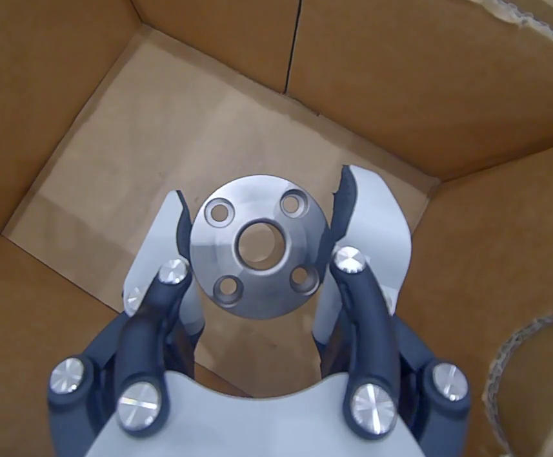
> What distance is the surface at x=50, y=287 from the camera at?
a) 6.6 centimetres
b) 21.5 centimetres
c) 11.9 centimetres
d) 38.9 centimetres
b)
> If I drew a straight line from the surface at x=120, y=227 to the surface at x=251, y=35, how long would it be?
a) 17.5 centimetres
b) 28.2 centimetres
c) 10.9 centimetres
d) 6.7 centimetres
a)
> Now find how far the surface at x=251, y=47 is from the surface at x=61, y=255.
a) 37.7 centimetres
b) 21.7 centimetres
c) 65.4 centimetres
b)
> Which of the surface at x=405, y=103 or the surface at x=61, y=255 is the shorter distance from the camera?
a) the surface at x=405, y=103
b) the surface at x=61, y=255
a)
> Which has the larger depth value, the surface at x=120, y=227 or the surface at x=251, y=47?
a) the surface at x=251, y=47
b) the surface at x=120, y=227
b)
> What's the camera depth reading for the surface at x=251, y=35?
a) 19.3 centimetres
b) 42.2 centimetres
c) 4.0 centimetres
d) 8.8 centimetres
a)
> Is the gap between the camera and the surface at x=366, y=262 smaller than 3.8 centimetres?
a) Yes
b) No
b)
